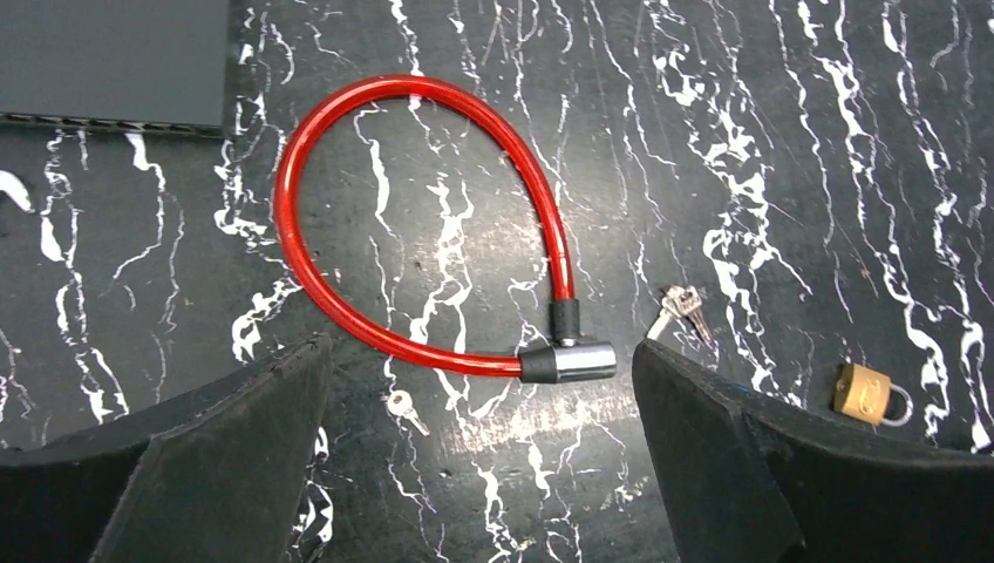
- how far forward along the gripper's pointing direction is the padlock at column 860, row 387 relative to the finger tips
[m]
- about 0.090 meters
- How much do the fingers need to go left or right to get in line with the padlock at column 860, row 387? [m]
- right: 0.267 meters
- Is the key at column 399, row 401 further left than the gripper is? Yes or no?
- yes
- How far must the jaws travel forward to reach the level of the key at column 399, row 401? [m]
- about 0.068 meters
